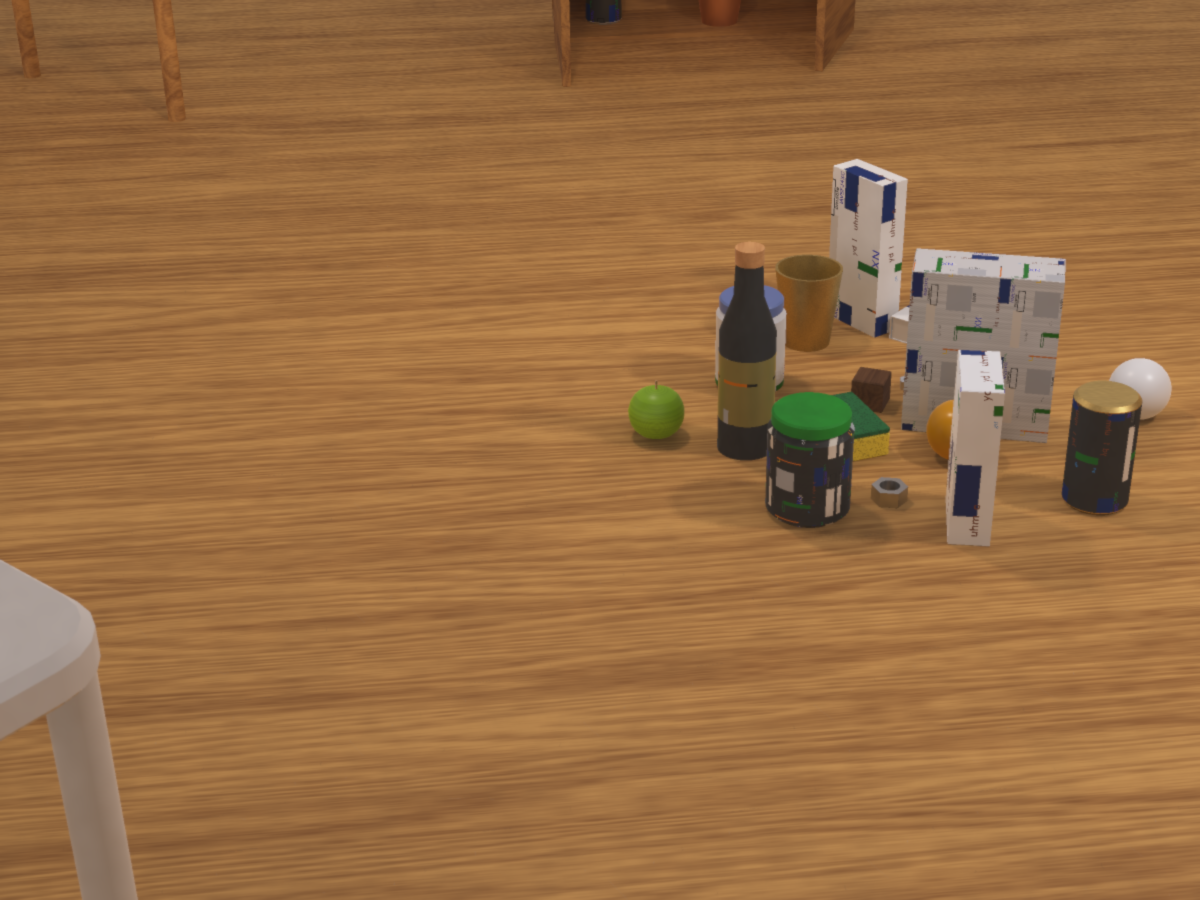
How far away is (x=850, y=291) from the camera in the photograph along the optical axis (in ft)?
7.391

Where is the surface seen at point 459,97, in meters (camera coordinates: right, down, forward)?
(-0.230, -0.577, 3.065)

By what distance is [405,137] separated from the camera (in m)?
2.898

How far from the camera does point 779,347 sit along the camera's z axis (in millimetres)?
2088

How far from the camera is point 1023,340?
1957 mm

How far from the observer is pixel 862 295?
7.338 ft

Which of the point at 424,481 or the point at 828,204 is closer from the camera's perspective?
the point at 424,481

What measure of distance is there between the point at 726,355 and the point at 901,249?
37.9 centimetres

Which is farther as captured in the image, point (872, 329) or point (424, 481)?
point (872, 329)

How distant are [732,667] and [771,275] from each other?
86.7 centimetres

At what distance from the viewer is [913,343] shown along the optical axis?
198.6 centimetres

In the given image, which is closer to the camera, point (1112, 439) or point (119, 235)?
point (1112, 439)

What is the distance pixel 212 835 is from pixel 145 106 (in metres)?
1.851

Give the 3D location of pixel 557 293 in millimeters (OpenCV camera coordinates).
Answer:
(-54, -198, 2372)

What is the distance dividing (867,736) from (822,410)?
0.388 meters

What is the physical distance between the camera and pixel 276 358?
7.282ft

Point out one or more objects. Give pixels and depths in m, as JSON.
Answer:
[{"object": "nut", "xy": [889, 492], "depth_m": 1.888}, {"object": "can", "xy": [1101, 447], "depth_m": 1.834}]

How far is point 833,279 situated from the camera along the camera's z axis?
216.5 centimetres
